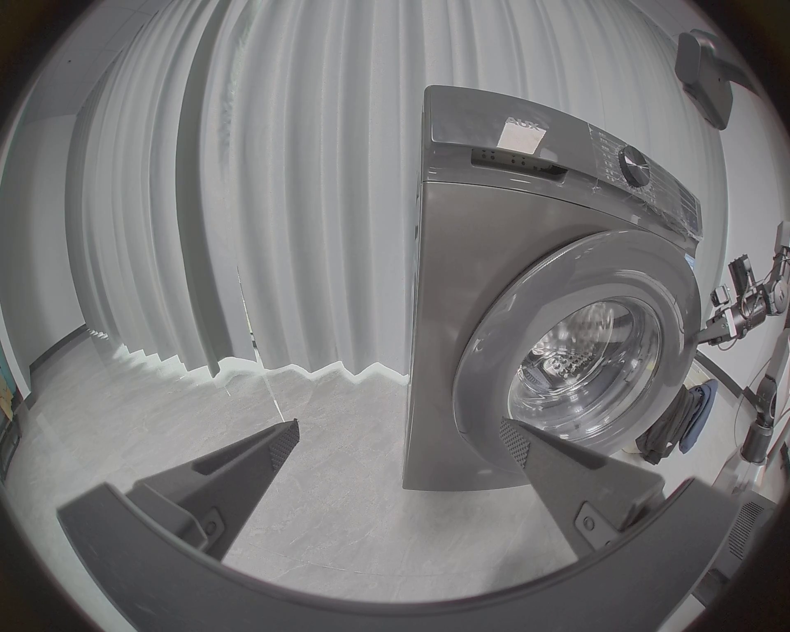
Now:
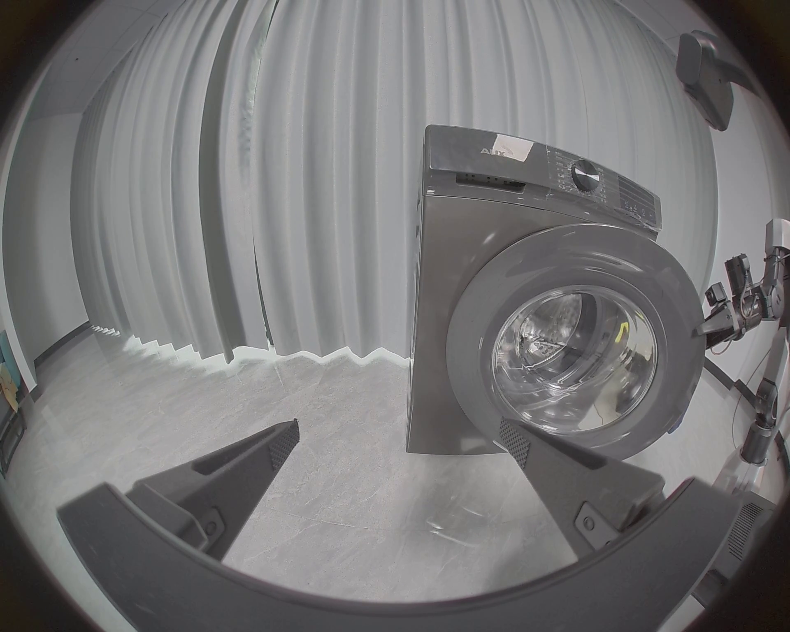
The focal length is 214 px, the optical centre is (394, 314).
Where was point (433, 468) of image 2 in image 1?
[433, 506]
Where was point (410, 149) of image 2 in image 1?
[408, 138]
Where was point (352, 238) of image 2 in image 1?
[343, 241]
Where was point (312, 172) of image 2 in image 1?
[298, 166]
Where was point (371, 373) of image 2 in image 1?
[365, 391]
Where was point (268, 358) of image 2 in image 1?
[256, 371]
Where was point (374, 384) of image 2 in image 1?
[368, 404]
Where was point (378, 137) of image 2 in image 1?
[372, 126]
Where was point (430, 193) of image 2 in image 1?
[432, 178]
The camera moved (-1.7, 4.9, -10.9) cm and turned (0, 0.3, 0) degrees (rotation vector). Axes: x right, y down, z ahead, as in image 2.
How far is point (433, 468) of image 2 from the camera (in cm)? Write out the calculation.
In image 1: (433, 506)
Lens distortion: too large to triangulate
Depth: about 57.1 cm
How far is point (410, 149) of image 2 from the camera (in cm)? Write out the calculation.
In image 1: (408, 138)
Lens distortion: too large to triangulate
Depth: about 70.7 cm
